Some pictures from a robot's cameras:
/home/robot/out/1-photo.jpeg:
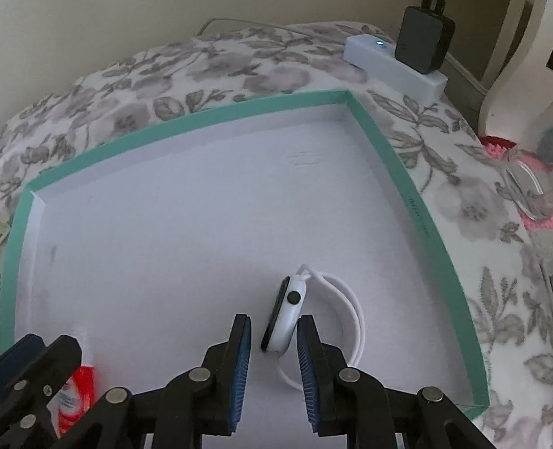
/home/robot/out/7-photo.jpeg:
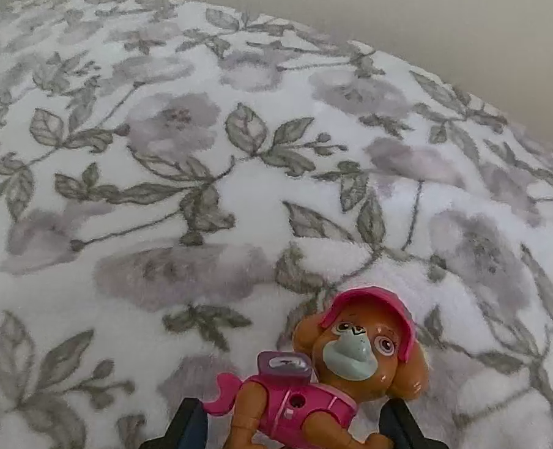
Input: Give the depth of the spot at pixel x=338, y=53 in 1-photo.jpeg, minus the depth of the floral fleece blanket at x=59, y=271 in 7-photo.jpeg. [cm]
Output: 13.3 centimetres
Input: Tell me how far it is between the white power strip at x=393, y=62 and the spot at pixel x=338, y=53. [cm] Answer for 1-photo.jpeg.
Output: 8.1 centimetres
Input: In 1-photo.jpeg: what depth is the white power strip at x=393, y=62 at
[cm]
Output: 23.1 centimetres
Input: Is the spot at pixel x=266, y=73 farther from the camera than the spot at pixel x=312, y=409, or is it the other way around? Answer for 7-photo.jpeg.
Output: The spot at pixel x=266, y=73
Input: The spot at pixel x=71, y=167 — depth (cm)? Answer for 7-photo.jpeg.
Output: 20.9 centimetres
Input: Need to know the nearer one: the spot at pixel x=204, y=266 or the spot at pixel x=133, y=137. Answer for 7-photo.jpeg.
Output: The spot at pixel x=204, y=266
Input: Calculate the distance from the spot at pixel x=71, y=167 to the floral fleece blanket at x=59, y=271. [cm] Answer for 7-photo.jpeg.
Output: 8.5 centimetres
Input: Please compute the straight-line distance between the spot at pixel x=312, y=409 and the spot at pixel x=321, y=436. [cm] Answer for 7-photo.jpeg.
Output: 0.9 centimetres
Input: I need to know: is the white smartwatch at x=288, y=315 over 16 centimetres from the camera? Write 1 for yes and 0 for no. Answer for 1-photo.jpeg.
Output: 0
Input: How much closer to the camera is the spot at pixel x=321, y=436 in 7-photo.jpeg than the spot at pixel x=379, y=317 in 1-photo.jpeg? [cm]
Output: 4.6 centimetres
